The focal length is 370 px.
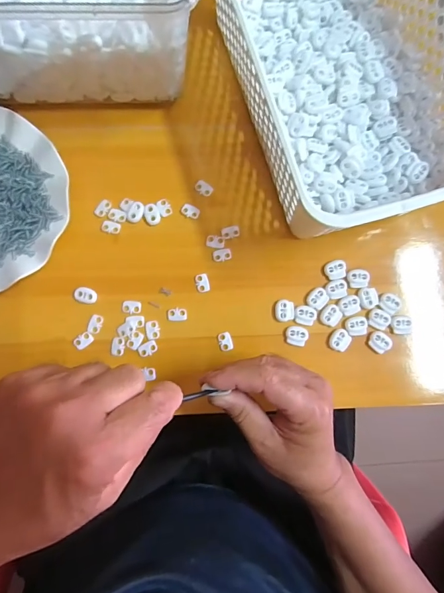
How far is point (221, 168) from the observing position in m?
0.394

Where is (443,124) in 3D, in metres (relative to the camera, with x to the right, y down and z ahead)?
(0.219, -0.171, 0.369)

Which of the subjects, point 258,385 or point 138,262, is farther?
point 138,262

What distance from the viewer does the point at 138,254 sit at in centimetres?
38.2

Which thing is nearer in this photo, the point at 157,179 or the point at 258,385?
the point at 258,385

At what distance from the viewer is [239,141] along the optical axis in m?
0.396

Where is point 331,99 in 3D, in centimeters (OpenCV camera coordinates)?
(10.9, -19.6, 37.1)

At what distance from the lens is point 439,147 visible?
37.8 cm

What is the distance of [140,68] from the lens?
335 millimetres

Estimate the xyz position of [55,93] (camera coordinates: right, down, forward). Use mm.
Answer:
(-164, -201, 368)

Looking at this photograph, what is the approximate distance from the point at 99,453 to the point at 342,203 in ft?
0.993

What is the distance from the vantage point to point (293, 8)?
389 mm

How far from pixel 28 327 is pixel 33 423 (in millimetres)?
218

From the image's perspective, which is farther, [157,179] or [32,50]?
[157,179]

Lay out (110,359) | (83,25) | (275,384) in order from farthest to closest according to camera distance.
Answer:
(110,359), (83,25), (275,384)

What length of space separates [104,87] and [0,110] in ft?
0.355

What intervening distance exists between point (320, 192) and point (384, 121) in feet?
0.333

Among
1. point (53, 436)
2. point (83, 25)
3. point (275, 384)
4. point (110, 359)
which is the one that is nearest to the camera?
point (53, 436)

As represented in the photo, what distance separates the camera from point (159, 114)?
400 millimetres

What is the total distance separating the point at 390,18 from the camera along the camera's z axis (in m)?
0.386

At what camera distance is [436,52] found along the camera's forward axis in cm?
35.7

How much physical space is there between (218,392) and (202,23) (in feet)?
1.297

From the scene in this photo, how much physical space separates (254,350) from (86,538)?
10.50 inches
